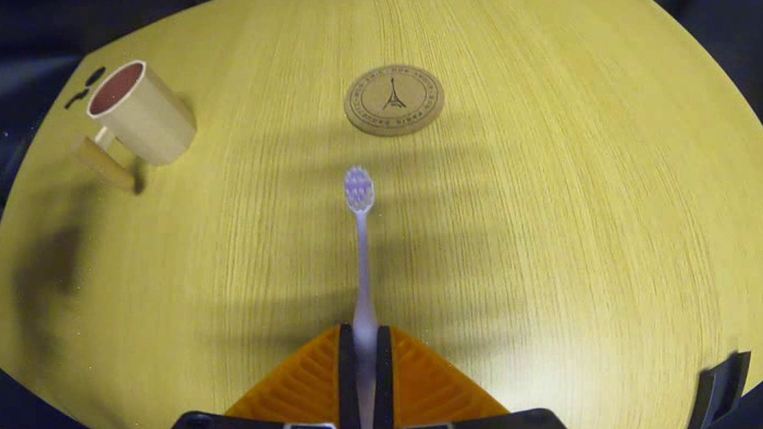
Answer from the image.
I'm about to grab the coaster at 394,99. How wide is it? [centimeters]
9.2 cm.
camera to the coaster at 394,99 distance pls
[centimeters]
30.9 cm.
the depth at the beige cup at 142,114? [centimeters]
27.7 cm.
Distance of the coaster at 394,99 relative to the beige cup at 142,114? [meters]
0.236 m.
